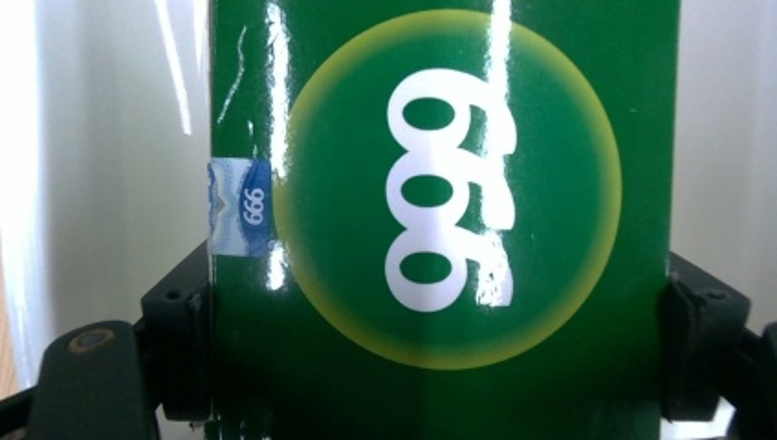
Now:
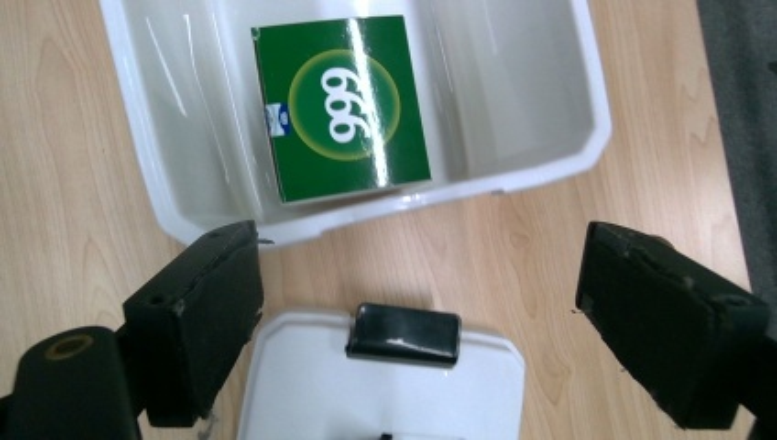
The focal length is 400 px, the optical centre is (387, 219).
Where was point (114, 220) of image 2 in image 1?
[65, 239]
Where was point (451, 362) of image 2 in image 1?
out of view
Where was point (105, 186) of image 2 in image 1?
[61, 192]
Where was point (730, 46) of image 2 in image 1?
out of view
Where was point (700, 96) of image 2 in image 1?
out of view
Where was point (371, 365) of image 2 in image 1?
out of view
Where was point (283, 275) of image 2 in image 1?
hidden
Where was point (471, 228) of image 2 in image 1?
hidden
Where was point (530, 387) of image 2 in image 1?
out of view
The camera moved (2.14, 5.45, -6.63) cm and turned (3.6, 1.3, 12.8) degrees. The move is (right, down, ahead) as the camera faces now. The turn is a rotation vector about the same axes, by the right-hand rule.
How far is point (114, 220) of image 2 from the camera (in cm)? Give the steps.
In image 1: (65, 239)
Lens distortion: small
Corrected for the turn = (65, 239) rotated by (-3.6, -1.3, -12.8) degrees = (62, 339)
Shift in y = 339 - 220 = 119 px
Pixels from centre = 339 - 219 = 120 px
Depth = (focal length * move down - pixels from centre * move ahead) / shift = (400 * 5.45 - 120 * (-6.63)) / 119 = (2180 - (-795.6)) / 119 = 2975.6 / 119 = 25.0 cm
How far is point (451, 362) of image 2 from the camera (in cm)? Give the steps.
In image 1: out of view, so can't triangulate
Depth by eye ~ 24.2 cm
